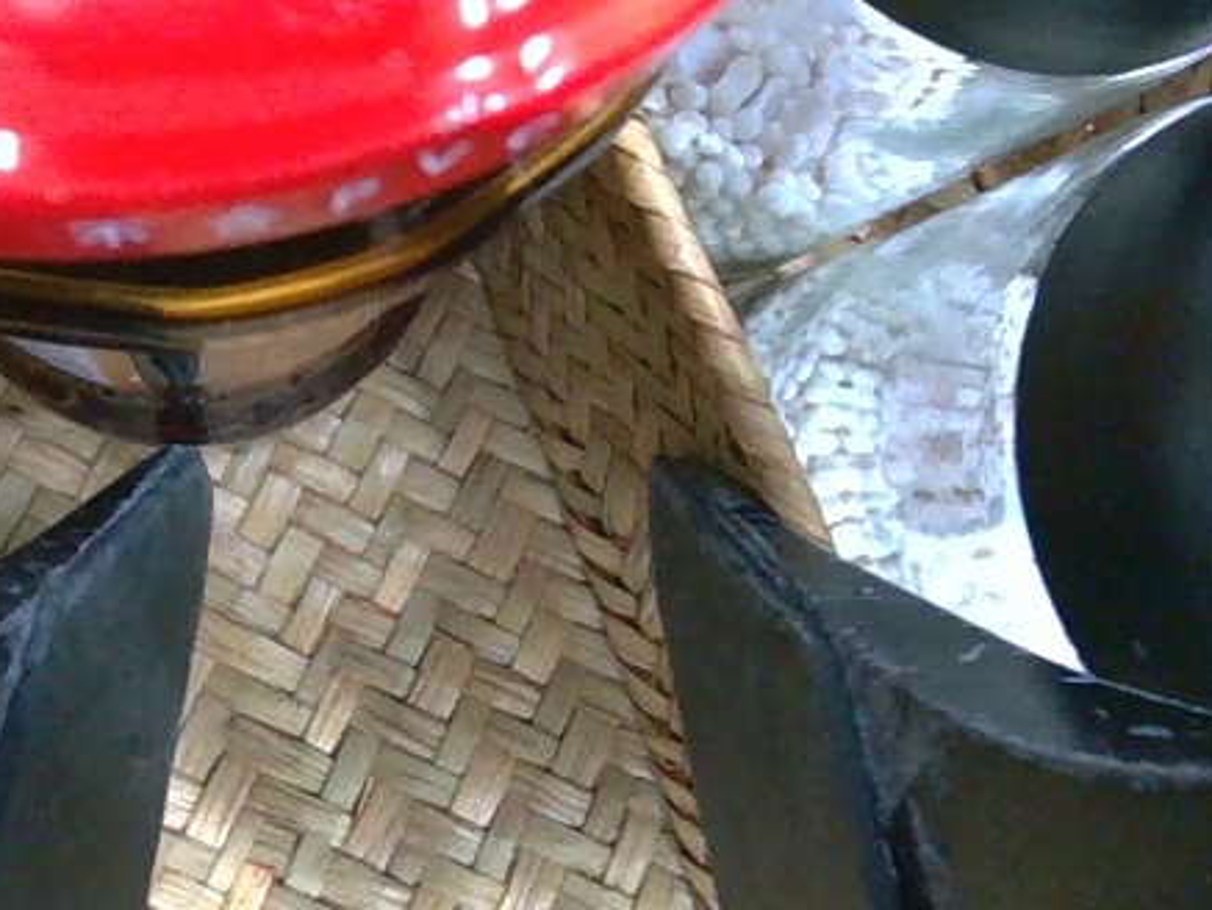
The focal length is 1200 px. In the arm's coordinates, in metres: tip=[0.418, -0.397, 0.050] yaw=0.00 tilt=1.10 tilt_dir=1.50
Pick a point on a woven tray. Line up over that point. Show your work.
Woven tray: pixel (420, 847)
Going straight down, the gripper lands at: (404, 505)
Error right in the picture ≈ 0.002 m
Error up in the picture ≈ -0.047 m
Picture right, in the arm's axes = (cos(yaw), sin(yaw)) = (cos(0.00), sin(0.00)) = (1.000, 0.000)
Picture up, in the arm's axes = (-sin(yaw), cos(yaw)) = (0.000, 1.000)
Move = error right * picture right + error up * picture up = 0.002 * (1.000, 0.000) + (-0.047) * (0.000, 1.000) = (0.002, -0.047) m
Goal = tip + move = (0.418, -0.397) + (0.002, -0.047) = (0.420, -0.444) m
Length of the move = sqrt(0.002^2 + (-0.047)^2) = 0.047 m
Lined up before the move (within 0.02 m)? 0.047 >= 0.02, so no
